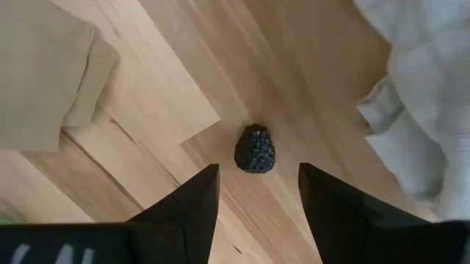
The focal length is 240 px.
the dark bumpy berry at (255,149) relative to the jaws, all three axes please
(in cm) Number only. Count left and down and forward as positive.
[+0.2, -0.2, +2.3]
